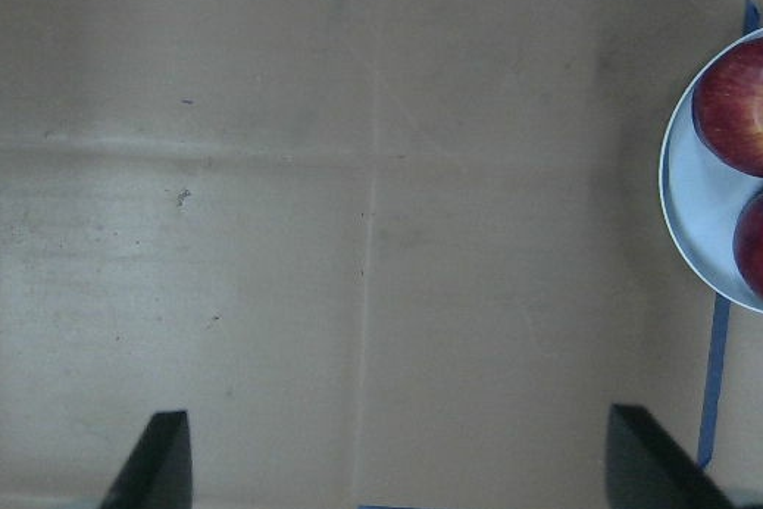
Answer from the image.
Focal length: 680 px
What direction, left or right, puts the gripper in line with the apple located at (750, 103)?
Right.
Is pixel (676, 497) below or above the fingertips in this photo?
Below.
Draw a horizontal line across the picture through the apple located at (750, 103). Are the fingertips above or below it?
Below.
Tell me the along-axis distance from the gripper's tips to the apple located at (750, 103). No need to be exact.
0.21m.
